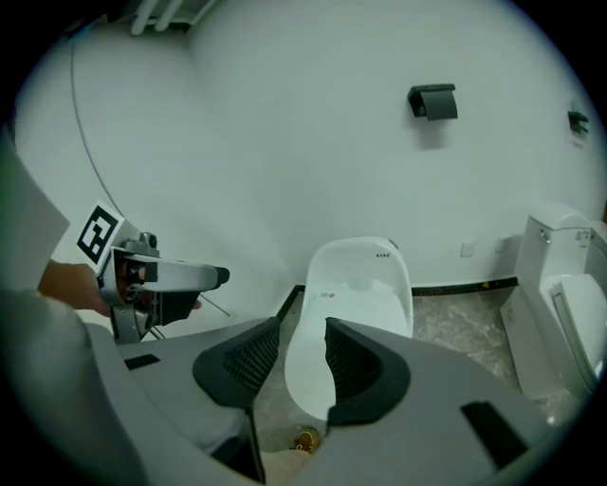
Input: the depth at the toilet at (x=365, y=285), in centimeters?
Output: 52.0 cm from the camera.
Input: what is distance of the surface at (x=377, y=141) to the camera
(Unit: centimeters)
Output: Looks like 49.4 cm.
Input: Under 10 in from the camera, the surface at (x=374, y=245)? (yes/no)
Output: No
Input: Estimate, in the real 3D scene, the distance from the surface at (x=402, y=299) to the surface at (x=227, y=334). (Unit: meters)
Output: About 0.523 m apart.
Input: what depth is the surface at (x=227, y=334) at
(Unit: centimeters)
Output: Roughly 6.8 cm.
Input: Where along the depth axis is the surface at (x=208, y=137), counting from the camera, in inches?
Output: Roughly 26.7 in from the viewpoint.
